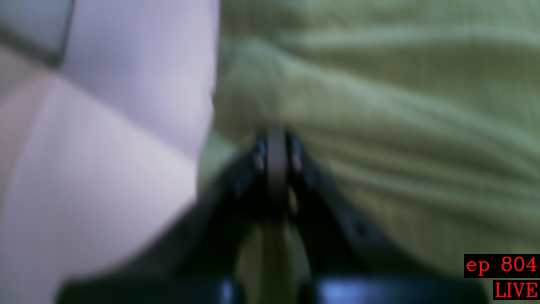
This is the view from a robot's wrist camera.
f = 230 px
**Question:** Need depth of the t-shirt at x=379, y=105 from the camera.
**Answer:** 10.9 cm

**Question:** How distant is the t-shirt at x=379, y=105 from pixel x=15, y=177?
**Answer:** 26.1 cm

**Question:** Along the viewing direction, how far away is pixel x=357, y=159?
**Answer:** 11.3 cm

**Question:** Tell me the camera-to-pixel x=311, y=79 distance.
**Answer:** 11.7 cm

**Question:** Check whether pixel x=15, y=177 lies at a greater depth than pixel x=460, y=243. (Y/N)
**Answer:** Y

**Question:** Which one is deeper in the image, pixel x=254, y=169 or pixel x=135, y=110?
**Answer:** Pixel x=135, y=110

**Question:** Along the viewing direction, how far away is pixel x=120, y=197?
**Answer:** 14.0 cm

